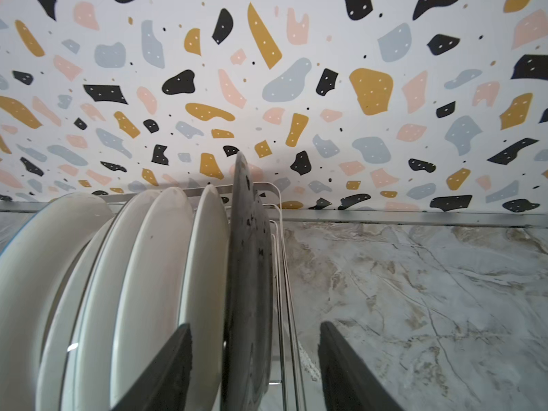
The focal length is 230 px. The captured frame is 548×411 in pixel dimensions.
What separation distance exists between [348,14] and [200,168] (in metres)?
0.28

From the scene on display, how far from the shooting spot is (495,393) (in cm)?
25.6

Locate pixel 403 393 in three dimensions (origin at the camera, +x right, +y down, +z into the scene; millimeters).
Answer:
(136, 187, 257)

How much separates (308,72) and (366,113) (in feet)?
0.30

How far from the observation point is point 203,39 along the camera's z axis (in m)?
0.25

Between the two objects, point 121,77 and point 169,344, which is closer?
point 169,344

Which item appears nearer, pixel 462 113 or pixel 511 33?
pixel 511 33

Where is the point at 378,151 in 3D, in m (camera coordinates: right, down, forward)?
(0.148, -0.072, 0.340)

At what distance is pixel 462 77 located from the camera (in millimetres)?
266

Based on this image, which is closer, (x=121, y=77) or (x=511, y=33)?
(x=511, y=33)

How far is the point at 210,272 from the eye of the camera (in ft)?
0.49

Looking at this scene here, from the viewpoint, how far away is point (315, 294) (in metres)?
0.32

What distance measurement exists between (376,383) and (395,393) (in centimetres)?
25.8

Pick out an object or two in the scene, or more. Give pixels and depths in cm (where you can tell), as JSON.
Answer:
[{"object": "white neighbour", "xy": [207, 271], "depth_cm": 14.3}, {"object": "dark plate", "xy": [248, 257]}]

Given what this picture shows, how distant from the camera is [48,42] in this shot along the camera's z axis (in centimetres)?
24.9

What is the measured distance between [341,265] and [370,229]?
79mm

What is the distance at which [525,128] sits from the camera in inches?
11.98

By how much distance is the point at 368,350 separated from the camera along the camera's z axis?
0.28 metres
